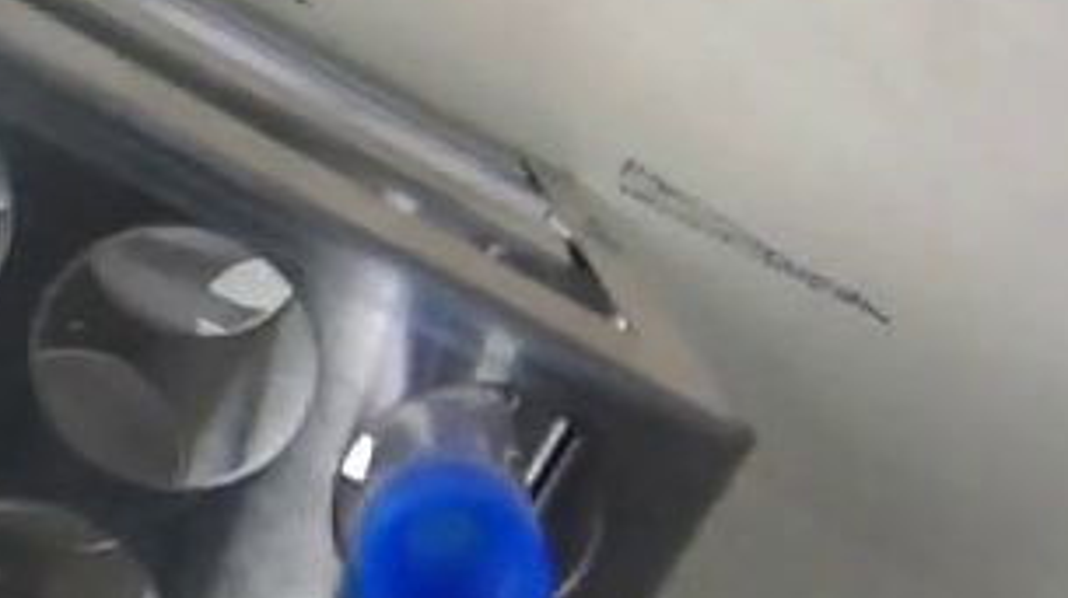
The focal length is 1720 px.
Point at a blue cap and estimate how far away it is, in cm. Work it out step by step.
Position in the image: (449, 547)
Edges: (351, 570), (551, 570)
Span in pixels = 551 − 351 = 200 px
Physical span ≈ 1.2 cm
Distance = focal length × physical span / span in pixels = 1720 × 1.2 / 200 = 10.3 cm
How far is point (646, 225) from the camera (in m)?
0.225
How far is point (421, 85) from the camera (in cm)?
21.8
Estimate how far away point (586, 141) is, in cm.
22.1
